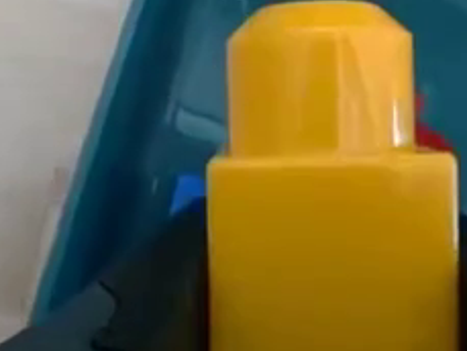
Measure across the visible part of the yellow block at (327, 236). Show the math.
Actual size: about 3.2 cm
Opposite edges: (206, 236), (457, 236)
Apparent size = 457 - 206 = 251 px
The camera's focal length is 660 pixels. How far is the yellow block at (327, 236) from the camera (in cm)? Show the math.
Depth = focal length * actual size / apparent size = 660 * 3.2 / 251 = 8.4 cm
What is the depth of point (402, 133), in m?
0.092
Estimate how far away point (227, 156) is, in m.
0.089
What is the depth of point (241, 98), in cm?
9.3
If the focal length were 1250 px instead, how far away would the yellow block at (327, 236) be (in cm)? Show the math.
Depth = focal length * actual size / apparent size = 1250 * 3.2 / 251 = 15.9 cm
